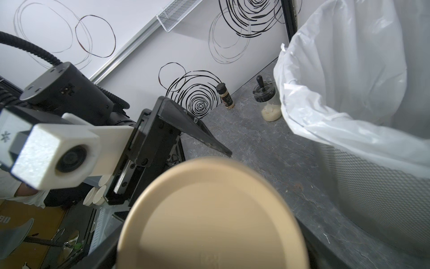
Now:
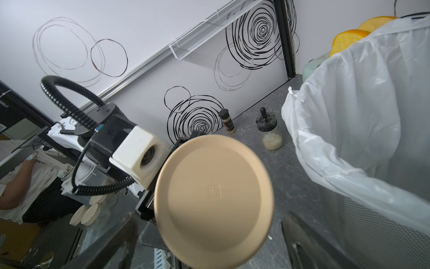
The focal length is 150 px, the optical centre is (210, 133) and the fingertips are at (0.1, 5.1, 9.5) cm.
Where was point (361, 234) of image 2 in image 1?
[352, 190]
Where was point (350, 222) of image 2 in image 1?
[342, 179]
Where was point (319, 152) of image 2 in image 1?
[302, 103]
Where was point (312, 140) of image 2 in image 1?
[297, 91]
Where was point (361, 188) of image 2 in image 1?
[343, 132]
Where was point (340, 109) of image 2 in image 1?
[338, 63]
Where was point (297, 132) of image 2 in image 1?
[283, 87]
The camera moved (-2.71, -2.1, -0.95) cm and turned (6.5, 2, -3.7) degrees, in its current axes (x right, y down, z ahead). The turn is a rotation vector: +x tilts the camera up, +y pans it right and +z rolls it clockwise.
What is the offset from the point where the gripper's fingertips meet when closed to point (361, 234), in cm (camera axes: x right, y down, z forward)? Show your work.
In image 1: (352, 190)
Lens distortion: small, but non-square pixels can throw off triangulation
Depth ≈ 18.1 cm
Right of the camera ≈ 18.2 cm
Down from the camera ≈ 11.3 cm
Offset = (right, down, depth) − fingertips = (18.2, 11.3, 18.1) − (0.1, 5.1, 9.5) = (18.1, 6.2, 8.6) cm
Would the fingertips close on that exact spot? no
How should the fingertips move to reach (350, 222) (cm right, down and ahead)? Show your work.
In image 1: (342, 179)
Lens distortion: small, but non-square pixels can throw off triangulation
Depth ≈ 18.6 cm
Right of the camera ≈ 17.3 cm
Down from the camera ≈ 10.2 cm
Offset = (right, down, depth) − fingertips = (17.3, 10.2, 18.6) − (0.1, 5.1, 9.5) = (17.2, 5.1, 9.1) cm
Would the fingertips close on that exact spot? no
